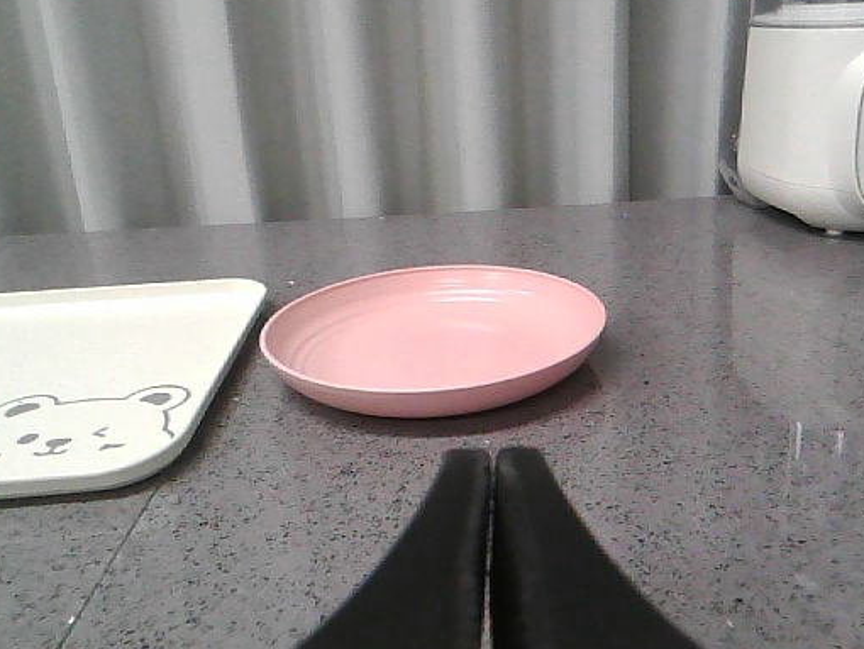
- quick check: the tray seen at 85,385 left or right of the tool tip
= left
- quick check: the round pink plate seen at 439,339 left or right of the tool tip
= left
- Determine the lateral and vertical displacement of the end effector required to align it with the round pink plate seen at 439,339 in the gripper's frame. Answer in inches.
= 1.1 left; 5.2 down
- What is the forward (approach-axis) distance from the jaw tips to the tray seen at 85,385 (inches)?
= 12.7
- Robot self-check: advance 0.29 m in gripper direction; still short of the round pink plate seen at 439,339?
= yes
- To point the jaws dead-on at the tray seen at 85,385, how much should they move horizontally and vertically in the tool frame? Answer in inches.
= 8.7 left; 5.5 down
